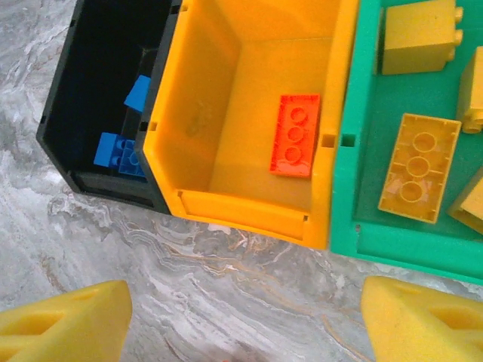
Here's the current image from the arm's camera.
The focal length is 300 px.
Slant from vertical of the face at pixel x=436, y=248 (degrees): 51°
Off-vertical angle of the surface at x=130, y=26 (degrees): 1°
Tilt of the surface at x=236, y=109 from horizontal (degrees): 2°
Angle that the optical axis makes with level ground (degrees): 64°
